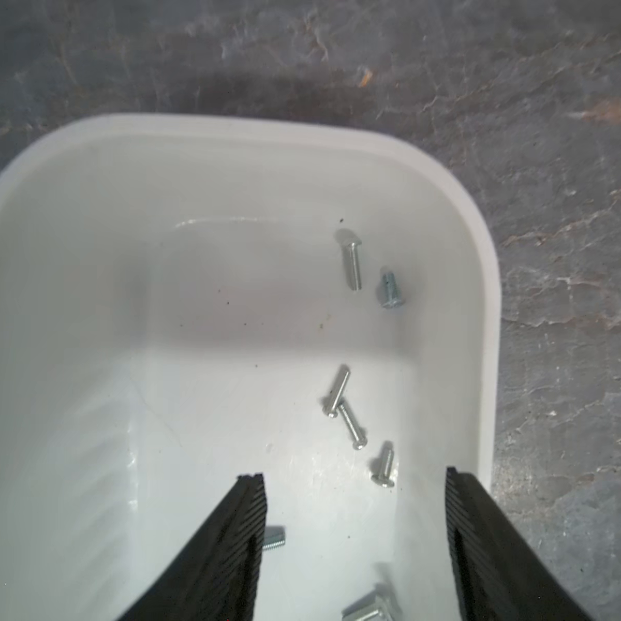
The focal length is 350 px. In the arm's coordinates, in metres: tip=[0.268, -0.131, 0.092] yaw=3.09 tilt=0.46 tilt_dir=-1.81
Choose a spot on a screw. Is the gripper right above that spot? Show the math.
Screw: pixel (343, 406)
Where the gripper would land: (336, 409)
Gap right in the picture ~ 0.004 m
Gap up in the picture ~ 0.001 m
Picture right, in the arm's axes = (cos(yaw), sin(yaw)) = (cos(3.09), sin(3.09)) = (-0.999, 0.052)
Picture up, in the arm's axes = (-sin(yaw), cos(yaw)) = (-0.052, -0.999)
Move = gap right * picture right + gap up * picture up = 0.004 * (-0.999, 0.052) + 0.001 * (-0.052, -0.999) = (-0.004, -0.001) m
Target = tip + move = (0.268, -0.131) + (-0.004, -0.001) = (0.264, -0.132) m
Distance to move = sqrt((-0.004)**2 + (-0.001)**2) = 0.004 m
Lined up (within 0.02 m)? 0.004 < 0.02, so yes
